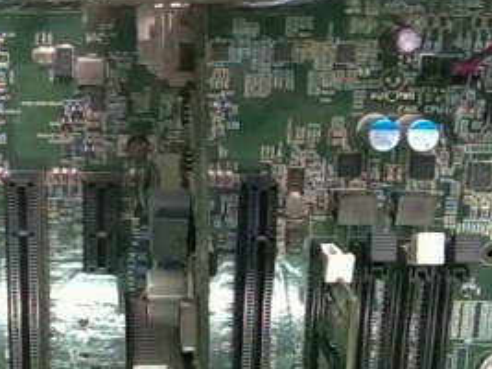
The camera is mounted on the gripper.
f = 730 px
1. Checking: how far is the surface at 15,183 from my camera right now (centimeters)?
18.3 cm
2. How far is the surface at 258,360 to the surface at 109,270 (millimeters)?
48 mm
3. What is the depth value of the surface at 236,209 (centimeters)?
19.5 cm
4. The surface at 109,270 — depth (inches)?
7.6 in
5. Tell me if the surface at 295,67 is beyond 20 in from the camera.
No
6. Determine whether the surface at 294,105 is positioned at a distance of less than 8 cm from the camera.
No
